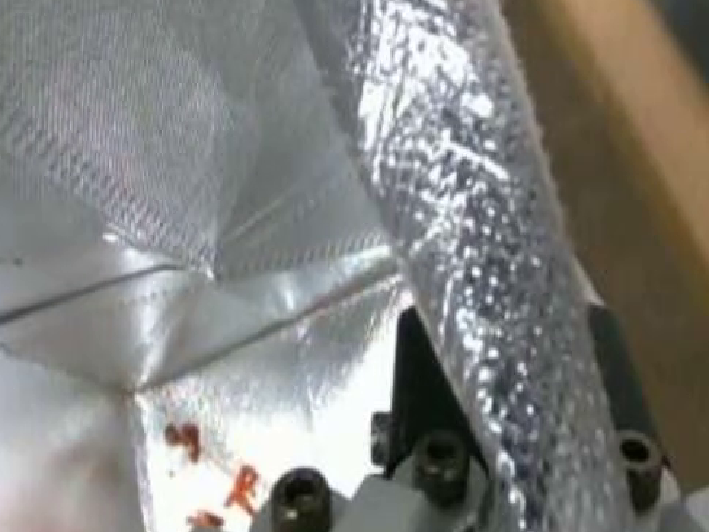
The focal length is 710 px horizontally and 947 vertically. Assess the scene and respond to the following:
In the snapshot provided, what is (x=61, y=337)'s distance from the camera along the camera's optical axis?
0.270 metres

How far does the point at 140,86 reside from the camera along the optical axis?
189 millimetres

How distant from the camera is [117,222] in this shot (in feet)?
0.750

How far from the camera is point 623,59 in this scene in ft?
0.983

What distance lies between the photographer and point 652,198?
0.868 feet

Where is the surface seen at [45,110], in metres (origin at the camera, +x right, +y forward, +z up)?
(-0.077, 0.188, 0.030)

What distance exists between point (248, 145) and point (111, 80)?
4.4 cm

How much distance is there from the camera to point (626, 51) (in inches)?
11.85

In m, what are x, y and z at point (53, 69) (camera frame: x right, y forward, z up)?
(-0.072, 0.179, 0.036)

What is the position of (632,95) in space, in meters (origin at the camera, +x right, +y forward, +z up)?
(0.117, 0.287, 0.054)

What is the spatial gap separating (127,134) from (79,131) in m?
0.012

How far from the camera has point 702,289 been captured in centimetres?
23.9

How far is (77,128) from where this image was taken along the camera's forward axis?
195 mm

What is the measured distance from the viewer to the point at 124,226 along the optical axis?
0.231m
